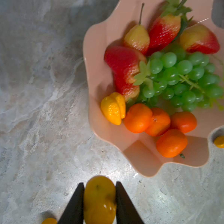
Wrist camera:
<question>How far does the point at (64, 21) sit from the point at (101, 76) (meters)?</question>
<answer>It's about 0.106 meters.</answer>
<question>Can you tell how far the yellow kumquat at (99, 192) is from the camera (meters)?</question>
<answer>0.079 meters.</answer>
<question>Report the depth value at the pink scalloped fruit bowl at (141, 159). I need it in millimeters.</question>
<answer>It's roughly 187 millimeters from the lens.</answer>
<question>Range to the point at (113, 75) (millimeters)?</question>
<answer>Approximately 199 millimeters.</answer>
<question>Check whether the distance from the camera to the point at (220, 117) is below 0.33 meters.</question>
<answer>Yes</answer>
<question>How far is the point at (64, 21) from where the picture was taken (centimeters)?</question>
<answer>Roughly 19.2 centimeters.</answer>
